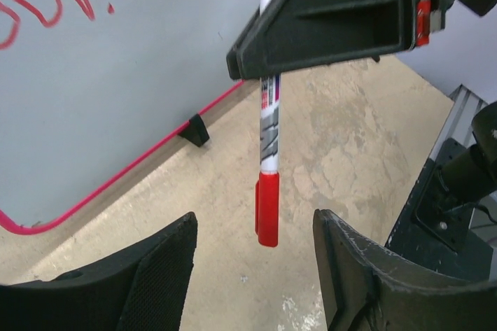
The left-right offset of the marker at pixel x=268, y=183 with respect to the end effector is 0.004 metres right.
